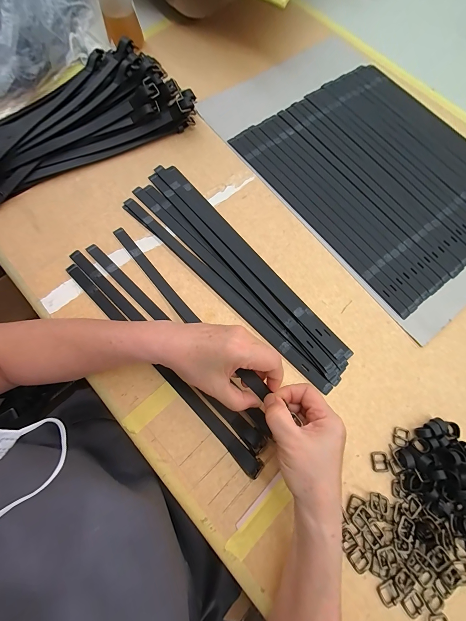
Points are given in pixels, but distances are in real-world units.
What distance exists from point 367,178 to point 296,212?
0.16 meters

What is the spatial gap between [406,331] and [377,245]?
14.1cm

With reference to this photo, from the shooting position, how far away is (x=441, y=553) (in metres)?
0.30

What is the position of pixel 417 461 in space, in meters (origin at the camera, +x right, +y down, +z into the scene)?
(0.217, 0.177, 0.317)

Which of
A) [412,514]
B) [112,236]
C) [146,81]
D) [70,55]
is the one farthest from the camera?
[70,55]

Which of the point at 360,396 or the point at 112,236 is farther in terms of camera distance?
the point at 112,236

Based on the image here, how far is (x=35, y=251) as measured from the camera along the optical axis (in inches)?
15.25

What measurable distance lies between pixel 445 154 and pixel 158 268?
0.57m

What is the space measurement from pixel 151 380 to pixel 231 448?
5.07 inches

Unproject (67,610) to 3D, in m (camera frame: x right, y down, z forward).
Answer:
(-0.109, 0.198, 0.177)

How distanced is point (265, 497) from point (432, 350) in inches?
11.81

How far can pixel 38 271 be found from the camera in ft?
1.24

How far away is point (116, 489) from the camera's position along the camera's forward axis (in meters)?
0.26

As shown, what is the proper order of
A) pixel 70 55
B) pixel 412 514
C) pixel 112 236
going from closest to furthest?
pixel 412 514
pixel 112 236
pixel 70 55

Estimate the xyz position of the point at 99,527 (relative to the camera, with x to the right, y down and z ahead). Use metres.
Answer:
(-0.110, 0.180, 0.223)

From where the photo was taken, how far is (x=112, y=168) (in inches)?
17.52

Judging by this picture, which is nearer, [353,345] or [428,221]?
[353,345]

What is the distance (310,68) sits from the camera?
0.54 metres

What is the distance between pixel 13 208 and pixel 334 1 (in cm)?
99.8

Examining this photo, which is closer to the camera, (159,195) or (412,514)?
(412,514)

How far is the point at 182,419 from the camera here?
13.03 inches

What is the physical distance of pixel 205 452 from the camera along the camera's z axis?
32.1 centimetres

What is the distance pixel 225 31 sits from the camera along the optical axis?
60.2 centimetres
